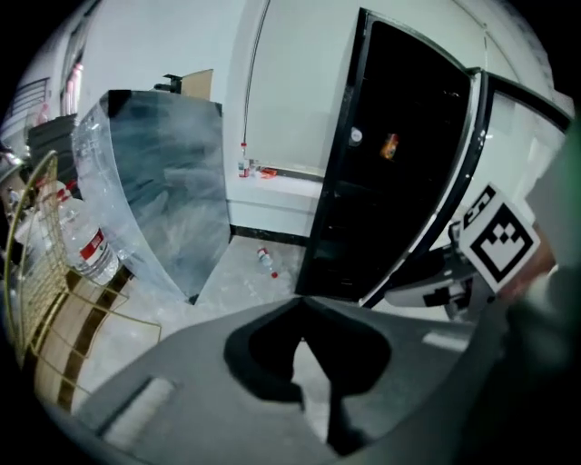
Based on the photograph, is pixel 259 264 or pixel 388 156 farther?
pixel 259 264

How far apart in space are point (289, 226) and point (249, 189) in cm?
34.0

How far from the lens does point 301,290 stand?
0.668 meters

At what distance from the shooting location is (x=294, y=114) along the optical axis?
25.67 inches

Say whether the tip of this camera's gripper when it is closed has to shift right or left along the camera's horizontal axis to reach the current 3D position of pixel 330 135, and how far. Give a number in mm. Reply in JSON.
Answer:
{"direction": "right", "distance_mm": 193}

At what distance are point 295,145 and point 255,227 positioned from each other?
0.585m

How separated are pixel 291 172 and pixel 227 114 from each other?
50.0cm

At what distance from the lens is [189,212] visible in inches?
19.04

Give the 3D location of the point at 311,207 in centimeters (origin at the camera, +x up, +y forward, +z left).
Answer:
(13.3, 80.9, -8.9)

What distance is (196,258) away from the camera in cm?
57.6

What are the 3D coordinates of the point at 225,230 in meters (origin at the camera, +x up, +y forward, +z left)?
(-0.003, 0.835, 0.464)

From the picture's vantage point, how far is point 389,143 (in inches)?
17.88

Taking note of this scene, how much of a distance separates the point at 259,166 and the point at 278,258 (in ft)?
2.034

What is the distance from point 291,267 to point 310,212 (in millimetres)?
364

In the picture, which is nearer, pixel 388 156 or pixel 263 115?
pixel 388 156

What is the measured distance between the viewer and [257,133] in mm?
716

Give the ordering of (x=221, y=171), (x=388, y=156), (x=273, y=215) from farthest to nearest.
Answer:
(x=273, y=215) → (x=221, y=171) → (x=388, y=156)

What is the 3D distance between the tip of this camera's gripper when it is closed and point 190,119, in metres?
0.606

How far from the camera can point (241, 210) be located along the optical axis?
0.829 meters

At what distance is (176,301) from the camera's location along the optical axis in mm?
547

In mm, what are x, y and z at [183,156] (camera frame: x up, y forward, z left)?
(258, 370, 399)

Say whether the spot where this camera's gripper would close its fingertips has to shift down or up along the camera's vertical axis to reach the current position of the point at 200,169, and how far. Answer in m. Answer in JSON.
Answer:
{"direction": "up", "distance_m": 0.308}

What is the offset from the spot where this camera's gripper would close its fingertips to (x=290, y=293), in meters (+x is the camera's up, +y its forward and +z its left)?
(-0.300, 0.605, 0.046)

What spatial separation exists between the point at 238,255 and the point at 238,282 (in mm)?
207

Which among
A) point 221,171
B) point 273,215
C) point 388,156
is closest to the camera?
point 388,156

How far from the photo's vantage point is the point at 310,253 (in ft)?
1.719

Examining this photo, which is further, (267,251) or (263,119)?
(267,251)
